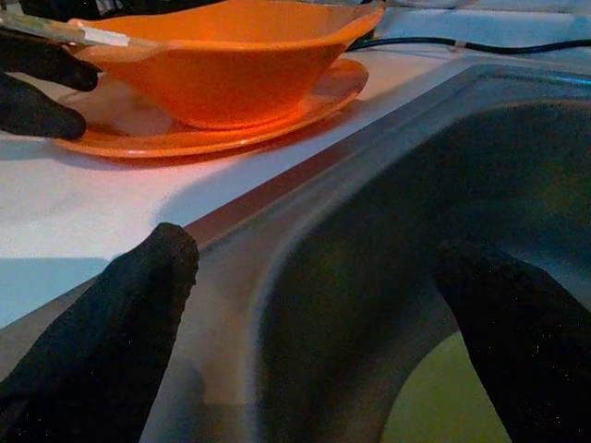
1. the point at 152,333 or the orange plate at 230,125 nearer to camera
The point at 152,333
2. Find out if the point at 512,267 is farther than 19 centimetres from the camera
No
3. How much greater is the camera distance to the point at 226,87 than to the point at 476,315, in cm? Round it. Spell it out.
Eleven centimetres
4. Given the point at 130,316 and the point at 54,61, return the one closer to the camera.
The point at 130,316
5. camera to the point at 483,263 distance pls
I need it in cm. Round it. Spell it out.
Eight centimetres
